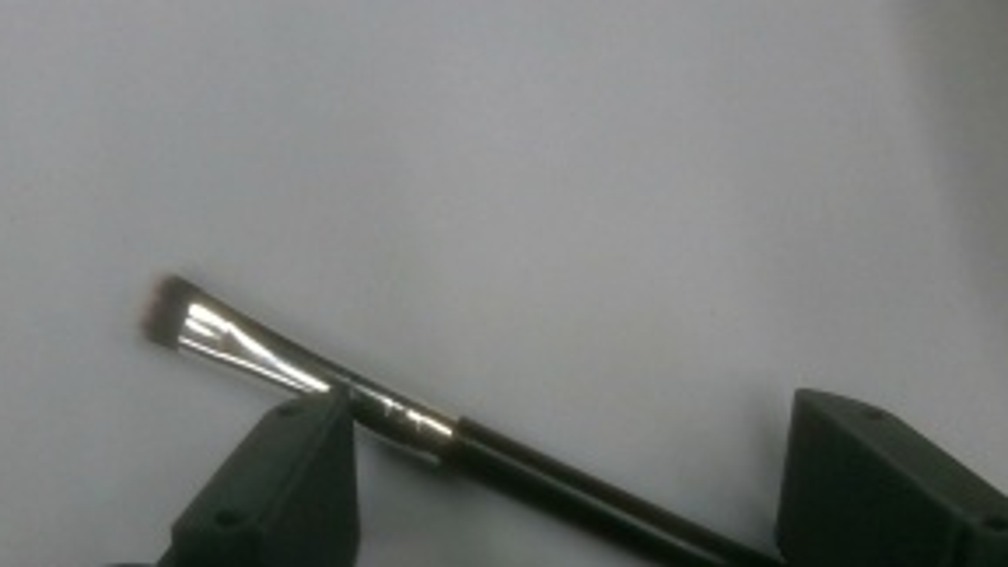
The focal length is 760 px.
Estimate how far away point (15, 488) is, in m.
0.112
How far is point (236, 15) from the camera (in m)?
0.120
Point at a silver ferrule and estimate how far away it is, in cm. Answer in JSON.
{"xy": [218, 334], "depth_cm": 11.3}
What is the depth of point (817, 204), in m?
0.117
